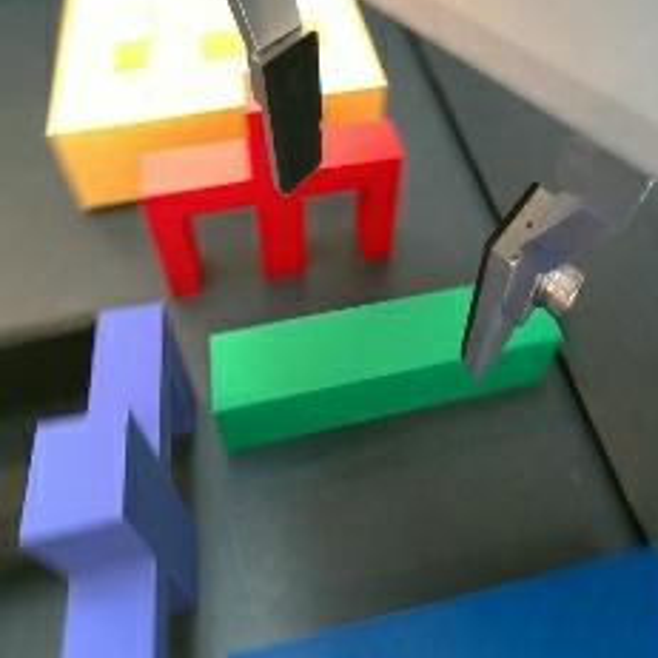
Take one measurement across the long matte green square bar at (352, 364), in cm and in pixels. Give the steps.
Real size ~ 19.6 cm
Edge pixels: (213, 395), (552, 320)
Size in pixels = sqrt((552 - 213)**2 + (395 - 320)**2) = 347 px
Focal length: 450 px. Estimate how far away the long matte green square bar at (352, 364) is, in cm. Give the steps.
Distance = focal length * real size / size in pixels = 450 * 19.6 / 347 = 25.4 cm
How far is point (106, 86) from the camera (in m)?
0.310
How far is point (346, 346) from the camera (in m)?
0.247
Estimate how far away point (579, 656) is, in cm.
18.4
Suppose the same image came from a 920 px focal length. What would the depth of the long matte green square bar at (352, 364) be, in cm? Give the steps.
Distance = focal length * real size / size in pixels = 920 * 19.6 / 347 = 52.0 cm
